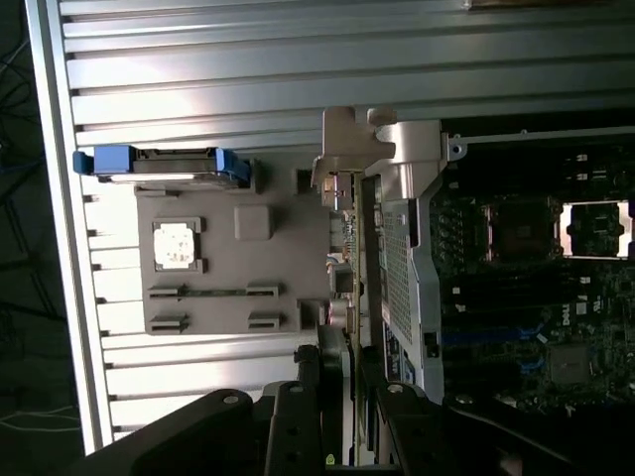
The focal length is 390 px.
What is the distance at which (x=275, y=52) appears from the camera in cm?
43.9

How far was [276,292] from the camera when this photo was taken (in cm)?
43.0

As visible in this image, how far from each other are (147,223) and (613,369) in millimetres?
573

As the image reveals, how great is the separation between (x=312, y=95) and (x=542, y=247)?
313 mm

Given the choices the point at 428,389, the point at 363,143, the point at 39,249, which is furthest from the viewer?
the point at 39,249

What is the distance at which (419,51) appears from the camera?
44.2 cm

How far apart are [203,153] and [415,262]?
18.2cm

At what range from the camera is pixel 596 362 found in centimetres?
45.6

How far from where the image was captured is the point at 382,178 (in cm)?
39.4

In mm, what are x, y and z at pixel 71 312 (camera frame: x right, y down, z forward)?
(-291, 83, 461)

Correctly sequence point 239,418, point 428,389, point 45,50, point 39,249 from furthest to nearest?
point 39,249, point 45,50, point 428,389, point 239,418

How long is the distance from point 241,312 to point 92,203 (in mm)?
215

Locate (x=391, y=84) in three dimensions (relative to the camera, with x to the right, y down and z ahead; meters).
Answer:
(0.086, -0.181, 0.444)

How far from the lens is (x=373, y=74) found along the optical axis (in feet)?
1.453

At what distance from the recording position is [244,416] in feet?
0.318

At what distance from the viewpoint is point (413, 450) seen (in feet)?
0.256

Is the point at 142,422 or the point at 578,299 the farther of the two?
the point at 142,422

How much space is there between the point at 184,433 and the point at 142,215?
1.329ft

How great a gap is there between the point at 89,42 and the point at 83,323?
326 millimetres

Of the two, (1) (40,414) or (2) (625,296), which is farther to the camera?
(1) (40,414)

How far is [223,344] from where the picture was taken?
0.466m

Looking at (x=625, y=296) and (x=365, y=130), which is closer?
(x=365, y=130)

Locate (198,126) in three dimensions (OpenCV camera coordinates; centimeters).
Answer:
(-13.4, -13.3, 44.5)
